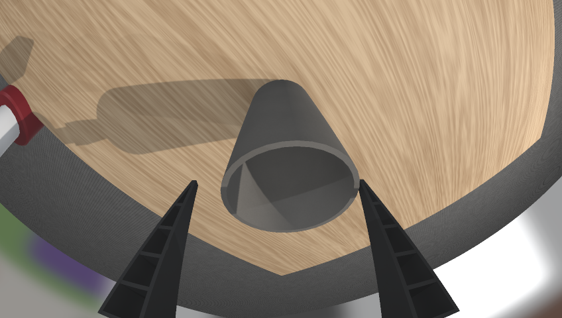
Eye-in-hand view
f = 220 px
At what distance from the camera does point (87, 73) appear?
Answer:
roughly 14.1cm
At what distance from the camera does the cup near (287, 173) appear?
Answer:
roughly 16.5cm
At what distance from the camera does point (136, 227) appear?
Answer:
roughly 149.1cm
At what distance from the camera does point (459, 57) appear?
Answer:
roughly 15.1cm
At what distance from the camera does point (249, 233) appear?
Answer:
roughly 31.9cm
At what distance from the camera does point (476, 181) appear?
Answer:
roughly 28.4cm
